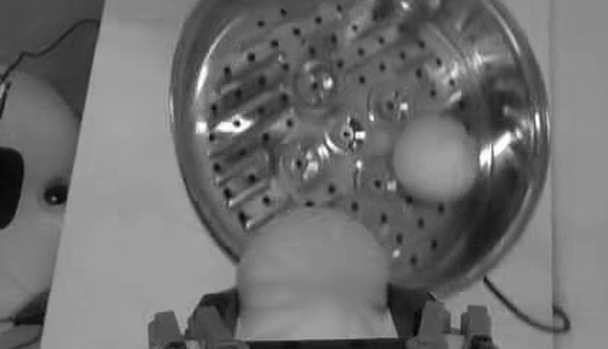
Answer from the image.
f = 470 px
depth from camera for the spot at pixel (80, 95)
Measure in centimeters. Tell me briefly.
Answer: 128.4 cm.
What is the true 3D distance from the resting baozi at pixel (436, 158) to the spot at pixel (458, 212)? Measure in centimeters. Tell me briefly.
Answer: It's about 5.4 cm.
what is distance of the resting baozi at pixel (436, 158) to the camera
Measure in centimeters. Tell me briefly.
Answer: 39.5 cm.
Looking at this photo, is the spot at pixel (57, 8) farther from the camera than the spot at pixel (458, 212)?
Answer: yes
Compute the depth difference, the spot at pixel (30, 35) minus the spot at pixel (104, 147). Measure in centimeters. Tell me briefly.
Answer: Close to 77.3 cm.
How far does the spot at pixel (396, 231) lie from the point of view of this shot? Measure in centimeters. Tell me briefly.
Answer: The depth is 41.2 cm.
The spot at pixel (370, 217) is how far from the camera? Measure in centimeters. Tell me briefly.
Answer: Roughly 41.0 cm from the viewpoint.
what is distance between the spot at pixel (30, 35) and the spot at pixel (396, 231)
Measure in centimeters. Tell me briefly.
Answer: About 129.7 cm, straight-line.
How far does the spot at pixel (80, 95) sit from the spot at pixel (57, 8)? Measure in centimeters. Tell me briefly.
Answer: Estimated: 27.2 cm.
